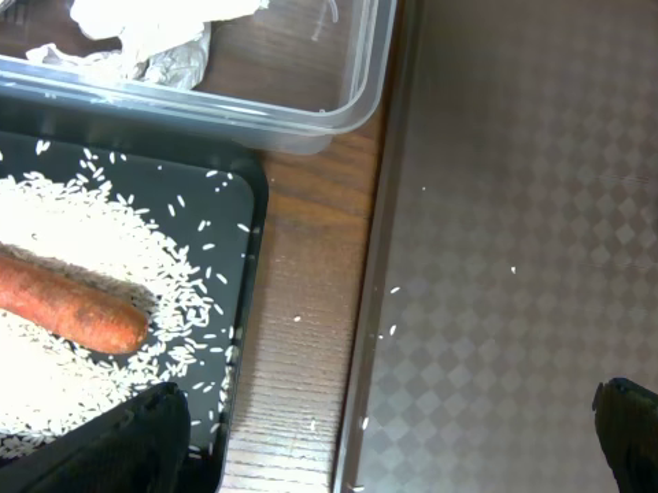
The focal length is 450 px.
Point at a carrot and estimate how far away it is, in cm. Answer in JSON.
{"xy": [81, 314], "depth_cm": 21.1}
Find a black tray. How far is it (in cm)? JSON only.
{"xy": [173, 156], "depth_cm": 24.4}
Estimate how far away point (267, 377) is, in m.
0.26
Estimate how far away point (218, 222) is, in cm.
25.0
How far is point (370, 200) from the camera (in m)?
0.27
